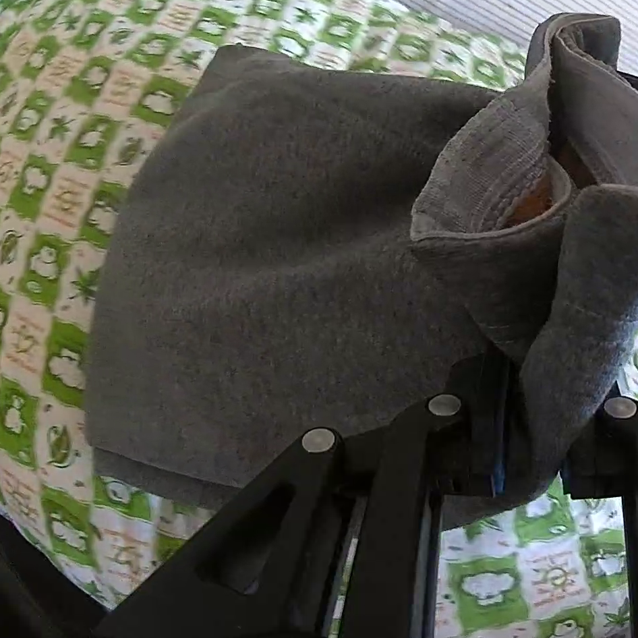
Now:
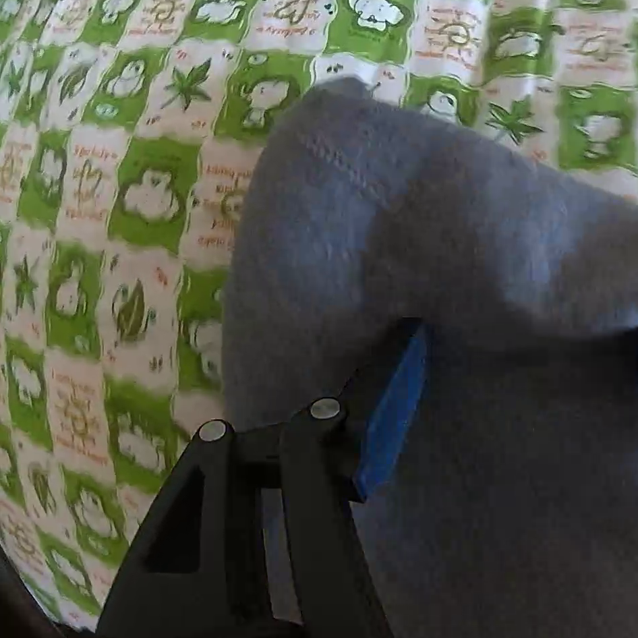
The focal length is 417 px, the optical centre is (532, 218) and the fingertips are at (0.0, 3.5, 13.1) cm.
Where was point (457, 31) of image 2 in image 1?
[330, 64]
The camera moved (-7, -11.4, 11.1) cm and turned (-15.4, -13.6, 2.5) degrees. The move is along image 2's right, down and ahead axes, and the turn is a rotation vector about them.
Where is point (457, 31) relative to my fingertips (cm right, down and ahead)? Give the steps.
In image 1: (330, 64)
Lens distortion: too large to triangulate
Depth by eye ≈ 17.3 cm
Right of the camera ≈ -3.4 cm
Down from the camera ≈ -8.5 cm
From the fingertips = (right, down, depth) − fingertips = (-3.4, -8.5, 17.3) − (0.0, 3.5, 13.1) = (-3.4, -12.0, 4.2) cm
Is that point where the fingertips would close? no
